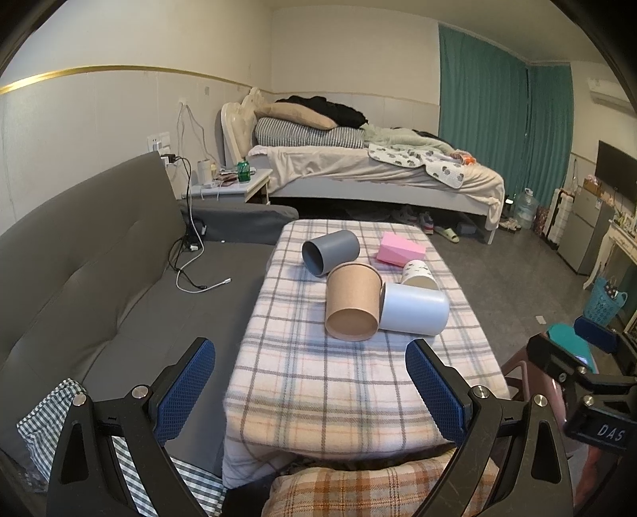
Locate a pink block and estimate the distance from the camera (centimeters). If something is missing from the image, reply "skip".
<400, 249>, 47.4 centimeters

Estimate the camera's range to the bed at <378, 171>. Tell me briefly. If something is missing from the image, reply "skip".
Its depth is about 151.3 centimeters.

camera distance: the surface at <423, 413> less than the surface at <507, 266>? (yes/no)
yes

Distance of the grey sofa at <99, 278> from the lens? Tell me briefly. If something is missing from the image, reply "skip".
54.2 centimeters.

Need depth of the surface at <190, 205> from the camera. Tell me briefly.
About 97.6 centimeters from the camera.

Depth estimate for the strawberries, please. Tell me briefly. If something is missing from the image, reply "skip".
skip

